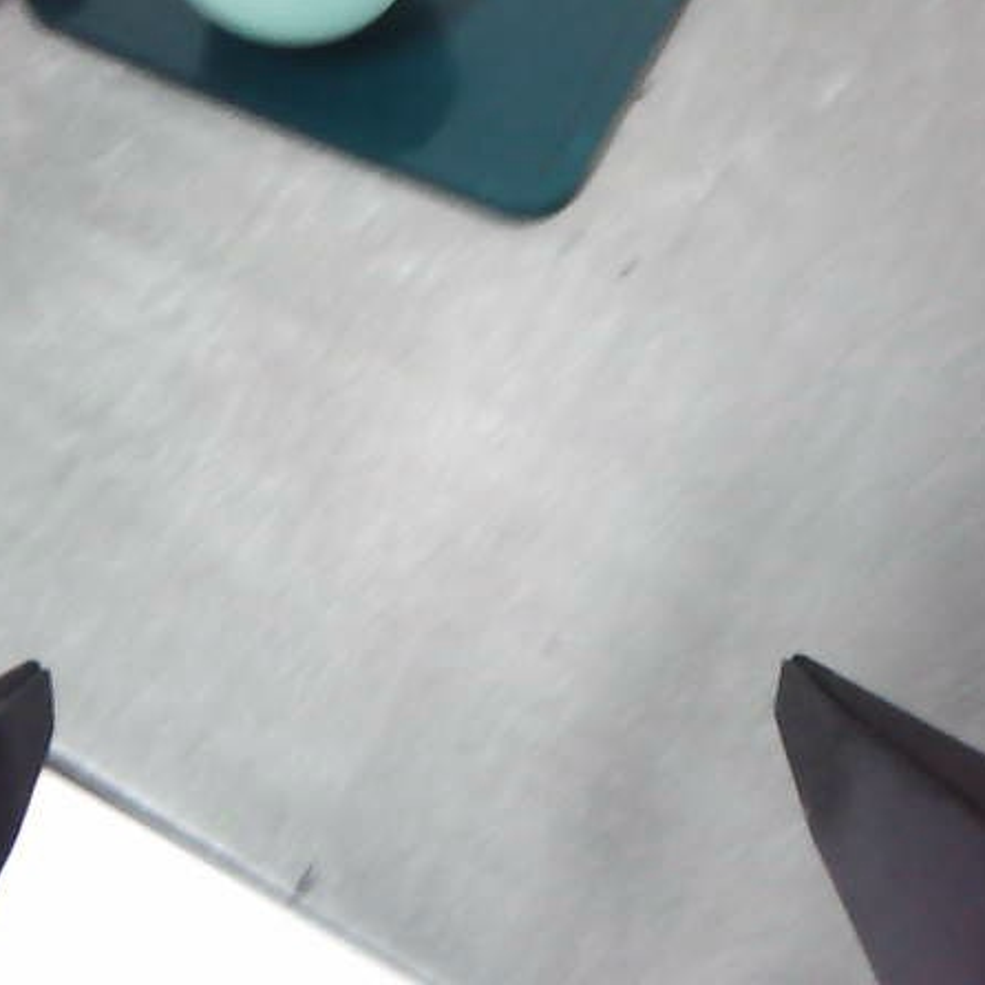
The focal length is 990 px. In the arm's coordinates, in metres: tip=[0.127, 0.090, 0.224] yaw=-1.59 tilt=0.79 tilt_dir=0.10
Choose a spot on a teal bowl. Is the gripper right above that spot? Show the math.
Teal bowl: at (316, 7)
Where the gripper would land: (486, 811)
Gap right in the image ≈ -0.056 m
Gap up in the image ≈ 0.283 m
Image right, in the arm's axes = (cos(yaw), sin(yaw)) = (cos(-1.59), sin(-1.59)) = (-0.019, -1.000)
Image up, in the arm's axes = (-sin(yaw), cos(yaw)) = (1.000, -0.019)
Move = gap right × image right + gap up × image up = -0.056 × (-0.019, -1.000) + 0.283 × (1.000, -0.019) = (0.284, 0.051) m
New position = tip + move = (0.127, 0.090) + (0.284, 0.051) = (0.411, 0.141) m
Length of the move = √(0.284² + 0.051²) = 0.289 m
Lined up (within 0.02 m)? 0.289 ≥ 0.02, so no
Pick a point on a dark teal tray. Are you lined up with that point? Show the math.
Dark teal tray: at (489, 89)
Where the gripper would land: (486, 811)
Gap right in the image ≈ 0.007 m
Gap up in the image ≈ 0.280 m
Image right, in the arm's axes = (cos(yaw), sin(yaw)) = (cos(-1.59), sin(-1.59)) = (-0.019, -1.000)
Image up, in the arm's axes = (-sin(yaw), cos(yaw)) = (1.000, -0.019)
Move = gap right × image right + gap up × image up = 0.007 × (-0.019, -1.000) + 0.280 × (1.000, -0.019) = (0.280, -0.012) m
New position = tip + move = (0.127, 0.090) + (0.280, -0.012) = (0.407, 0.078) m
Length of the move = √(0.280² + (-0.012)²) = 0.280 m
Lined up (within 0.02 m)? 0.280 ≥ 0.02, so no
